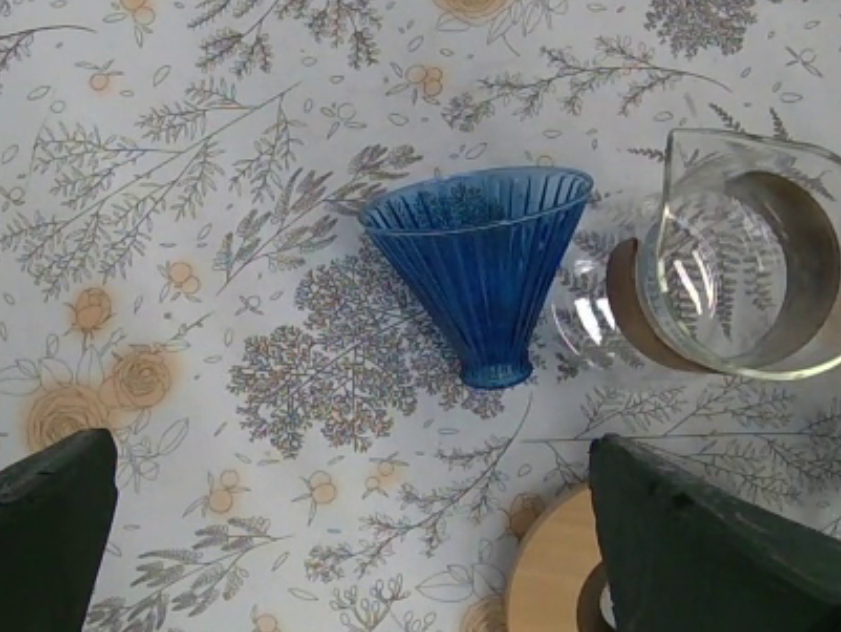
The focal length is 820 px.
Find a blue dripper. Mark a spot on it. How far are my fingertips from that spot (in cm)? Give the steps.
Where the fingertips would meet: at (346, 450), depth ~ 14.9 cm
Blue dripper: at (481, 263), depth ~ 30.8 cm
Ahead = object depth - fingertip depth = 30.8 - 14.9 = 15.9 cm
Right of the fingertips ~ 4.9 cm
Down from the fingertips ~ -4.9 cm
Total distance = sqrt(ahead**2 + right**2 + down**2) = sqrt(15.9**2 + 4.9**2 + (-4.9)**2) = 17.3 cm
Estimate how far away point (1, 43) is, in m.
0.382
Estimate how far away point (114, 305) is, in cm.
37.9
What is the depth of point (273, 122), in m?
0.379
